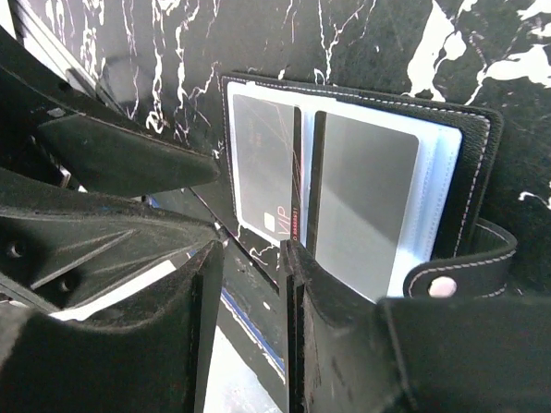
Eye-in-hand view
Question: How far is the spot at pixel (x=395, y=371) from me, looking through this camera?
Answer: The camera is 35 mm from the spot at pixel (x=395, y=371).

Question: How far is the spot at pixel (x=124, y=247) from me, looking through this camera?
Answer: The camera is 161 mm from the spot at pixel (x=124, y=247).

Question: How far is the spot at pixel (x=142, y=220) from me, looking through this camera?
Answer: The camera is 150 mm from the spot at pixel (x=142, y=220).

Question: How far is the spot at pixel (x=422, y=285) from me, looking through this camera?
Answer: The camera is 124 mm from the spot at pixel (x=422, y=285).

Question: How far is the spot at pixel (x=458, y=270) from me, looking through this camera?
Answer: The camera is 122 mm from the spot at pixel (x=458, y=270).

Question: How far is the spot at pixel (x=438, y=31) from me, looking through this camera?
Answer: The camera is 130 mm from the spot at pixel (x=438, y=31).

